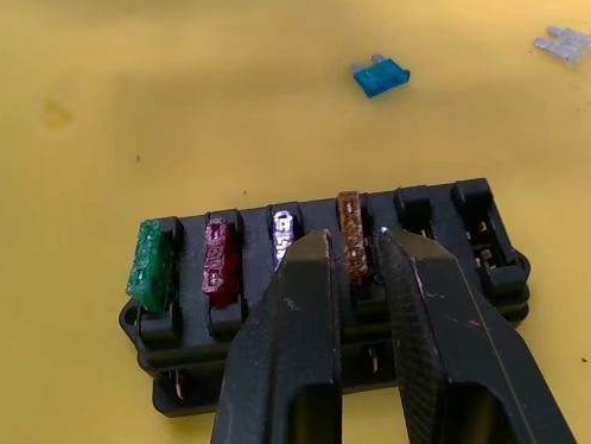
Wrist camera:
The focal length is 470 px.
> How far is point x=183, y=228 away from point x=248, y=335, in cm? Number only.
6.1
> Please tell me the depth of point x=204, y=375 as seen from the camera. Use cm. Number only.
11.7
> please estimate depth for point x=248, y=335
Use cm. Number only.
6.8
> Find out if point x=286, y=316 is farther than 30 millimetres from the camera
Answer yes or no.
yes
